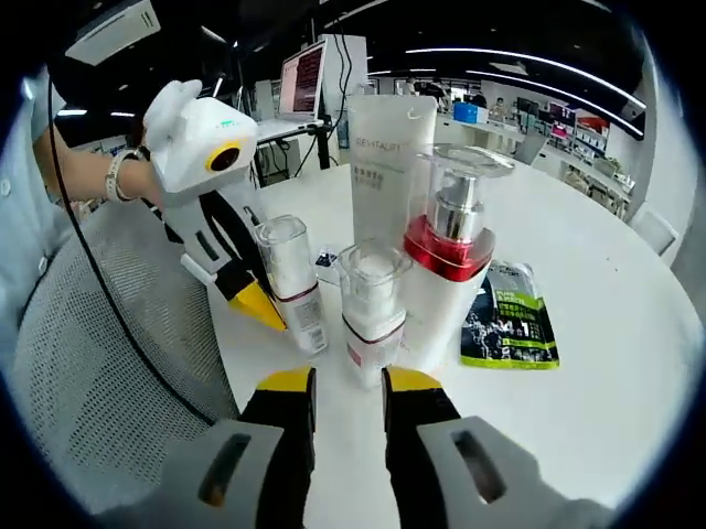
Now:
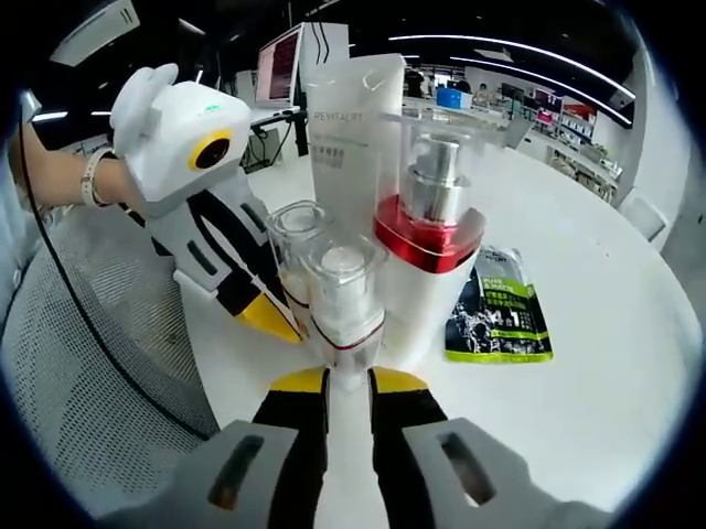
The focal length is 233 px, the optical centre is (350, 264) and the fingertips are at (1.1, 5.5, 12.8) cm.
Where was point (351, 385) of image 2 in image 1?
[370, 381]
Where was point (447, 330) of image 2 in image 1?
[462, 336]
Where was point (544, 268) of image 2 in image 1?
[554, 279]
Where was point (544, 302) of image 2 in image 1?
[553, 315]
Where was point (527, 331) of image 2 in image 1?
[536, 340]
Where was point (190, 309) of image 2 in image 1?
[214, 308]
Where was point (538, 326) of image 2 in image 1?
[546, 336]
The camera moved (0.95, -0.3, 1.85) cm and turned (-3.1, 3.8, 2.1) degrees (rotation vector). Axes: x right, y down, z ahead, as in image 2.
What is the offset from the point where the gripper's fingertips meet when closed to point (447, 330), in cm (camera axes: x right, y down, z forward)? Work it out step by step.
In image 1: (462, 336)
Lens distortion: too large to triangulate
Depth ≈ 18.1 cm
Right of the camera ≈ 8.2 cm
Down from the camera ≈ 5.6 cm
Offset = (right, down, depth) - fingertips = (8.2, 5.6, 18.1) - (1.1, 5.5, 12.8) = (7.1, 0.1, 5.3) cm
Would closing now pinch that exact spot? no
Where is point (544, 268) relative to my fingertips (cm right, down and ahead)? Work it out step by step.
In image 1: (554, 279)
Lens distortion: too large to triangulate
Depth ≈ 22.6 cm
Right of the camera ≈ 25.3 cm
Down from the camera ≈ 0.5 cm
Offset = (right, down, depth) - fingertips = (25.3, 0.5, 22.6) - (1.1, 5.5, 12.8) = (24.2, -5.0, 9.8) cm
Would closing now pinch that exact spot? no
